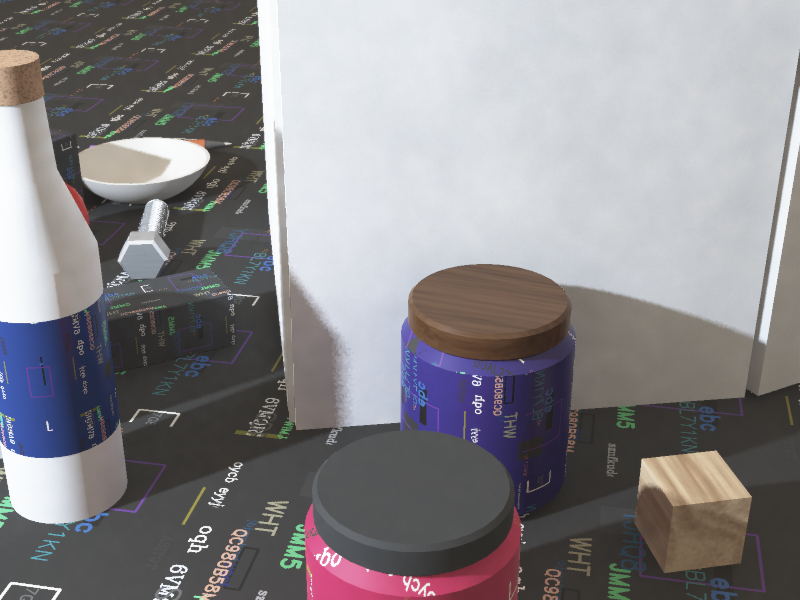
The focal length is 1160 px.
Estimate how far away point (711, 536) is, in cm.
55.2
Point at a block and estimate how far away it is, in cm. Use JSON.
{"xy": [692, 511], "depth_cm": 54.3}
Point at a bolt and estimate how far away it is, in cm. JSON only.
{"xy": [147, 244], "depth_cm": 82.9}
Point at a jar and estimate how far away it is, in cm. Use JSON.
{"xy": [412, 522], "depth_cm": 43.9}
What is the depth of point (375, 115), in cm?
59.0
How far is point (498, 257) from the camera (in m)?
0.64
